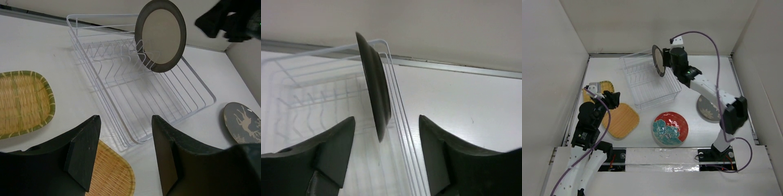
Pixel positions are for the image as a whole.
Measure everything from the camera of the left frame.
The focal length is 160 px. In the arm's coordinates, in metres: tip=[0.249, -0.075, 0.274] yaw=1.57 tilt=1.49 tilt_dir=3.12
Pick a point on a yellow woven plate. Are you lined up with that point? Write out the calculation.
Yellow woven plate: pixel (110, 176)
Where the gripper would land if lowered vertically: (91, 170)
Offset right in the picture ≈ 0.044 m
Offset up in the picture ≈ -0.012 m
Picture right, in the arm's axes = (cos(yaw), sin(yaw)) = (cos(1.57), sin(1.57)) = (0.001, 1.000)
Picture up, in the arm's axes = (-sin(yaw), cos(yaw)) = (-1.000, 0.001)
Move = offset right * picture right + offset up * picture up = 0.044 * (0.001, 1.000) + (-0.012) * (-1.000, 0.001) = (0.012, 0.044) m
New position = tip + move = (0.249, -0.075) + (0.012, 0.044) = (0.261, -0.031) m
Distance to move = sqrt(0.012^2 + 0.044^2) = 0.046 m
Lined up (within 0.02 m)? 0.046 >= 0.02, so no
